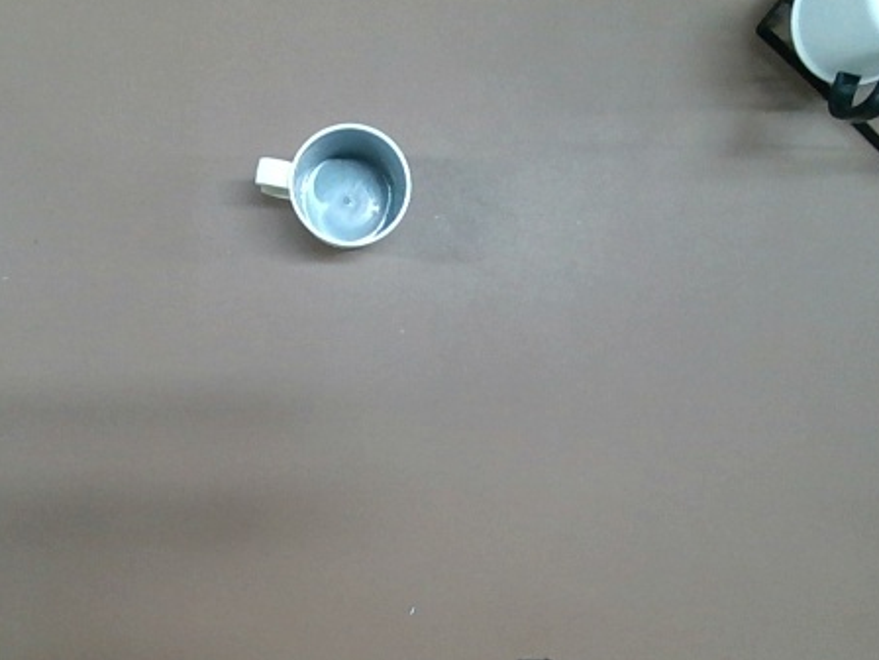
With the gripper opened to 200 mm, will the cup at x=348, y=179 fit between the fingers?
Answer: Yes
